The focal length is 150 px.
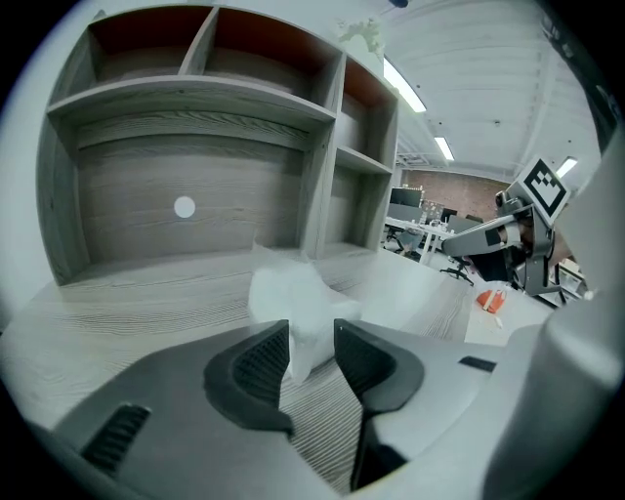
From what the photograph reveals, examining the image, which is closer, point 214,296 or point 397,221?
point 214,296

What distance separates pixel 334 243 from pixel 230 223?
1.116 feet

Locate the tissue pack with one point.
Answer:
(297,303)

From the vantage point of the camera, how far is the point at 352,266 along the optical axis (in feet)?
1.186

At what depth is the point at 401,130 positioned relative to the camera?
2.548 meters

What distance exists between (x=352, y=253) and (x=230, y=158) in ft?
1.374

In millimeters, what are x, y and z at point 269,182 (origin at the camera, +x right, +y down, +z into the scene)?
(-116, -177, 353)

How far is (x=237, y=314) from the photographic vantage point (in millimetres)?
171

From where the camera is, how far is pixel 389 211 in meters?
2.407

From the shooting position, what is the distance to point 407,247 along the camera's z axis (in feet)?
8.324

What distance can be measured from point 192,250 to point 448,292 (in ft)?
2.074

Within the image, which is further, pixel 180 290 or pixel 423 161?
pixel 423 161

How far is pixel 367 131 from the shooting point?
1.465 ft

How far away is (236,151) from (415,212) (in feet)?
8.242

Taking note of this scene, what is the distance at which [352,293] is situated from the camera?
0.251 meters

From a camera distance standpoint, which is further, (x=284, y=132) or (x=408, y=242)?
(x=408, y=242)

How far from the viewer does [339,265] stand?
1.175ft

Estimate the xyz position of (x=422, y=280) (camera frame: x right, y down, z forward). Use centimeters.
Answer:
(27.7, 7.8, 32.5)
